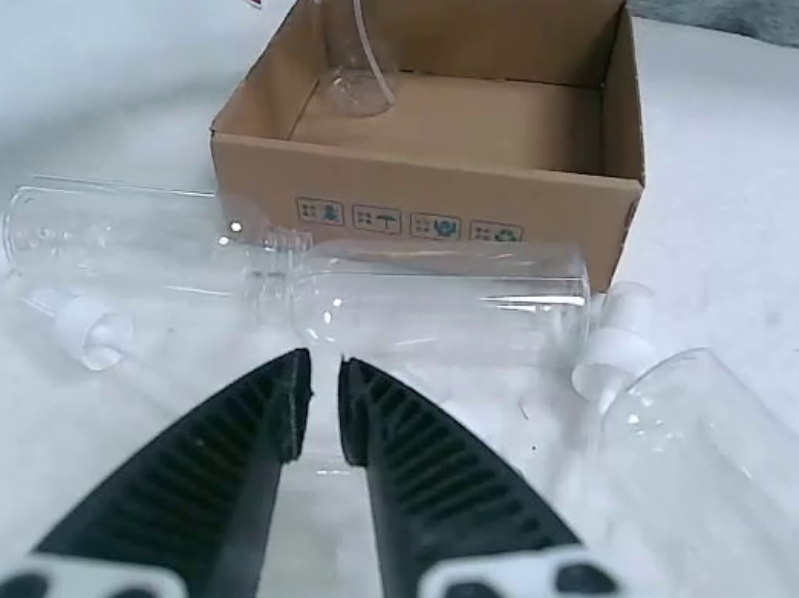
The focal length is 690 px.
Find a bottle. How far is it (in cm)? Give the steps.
Location: (409, 299)
Edge pixels: (5, 233), (586, 318)
Apparent size = sqrt((586 - 5)^2 + (318 - 233)^2) = 587 px
Physical size: about 25.0 cm
Distance from the camera = focal length * physical size / apparent size = 690 * 25.0 / 587 = 29.4 cm
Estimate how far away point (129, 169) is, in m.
0.344
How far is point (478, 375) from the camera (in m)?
0.249
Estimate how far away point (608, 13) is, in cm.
36.4
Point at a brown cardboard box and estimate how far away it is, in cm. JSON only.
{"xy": [507, 139], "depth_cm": 36.6}
